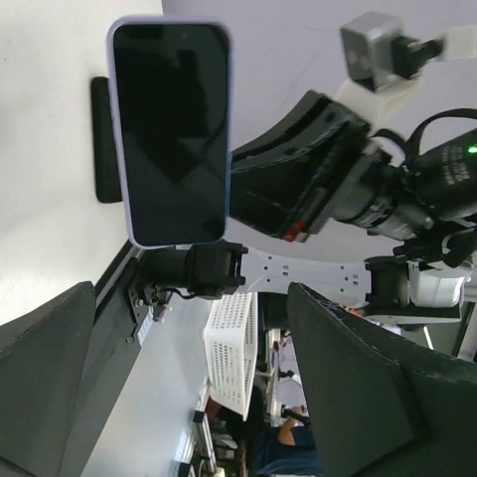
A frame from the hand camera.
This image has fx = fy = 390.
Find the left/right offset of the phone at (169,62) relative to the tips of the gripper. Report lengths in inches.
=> Left 0.5 inches.
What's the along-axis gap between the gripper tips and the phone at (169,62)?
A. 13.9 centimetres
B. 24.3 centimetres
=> A
